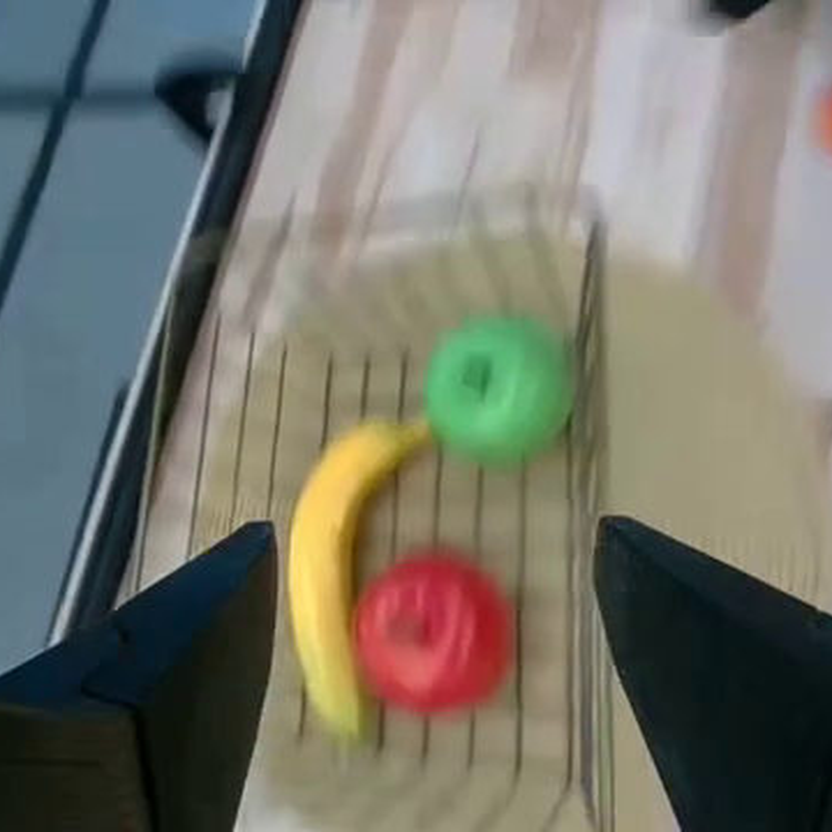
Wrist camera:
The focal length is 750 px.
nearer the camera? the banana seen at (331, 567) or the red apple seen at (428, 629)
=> the red apple
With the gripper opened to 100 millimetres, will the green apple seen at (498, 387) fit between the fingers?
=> yes
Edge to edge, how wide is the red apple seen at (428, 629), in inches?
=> 3.0 inches
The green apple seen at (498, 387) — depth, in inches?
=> 14.7 inches
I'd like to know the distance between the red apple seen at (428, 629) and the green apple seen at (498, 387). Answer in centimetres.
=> 12.3 centimetres
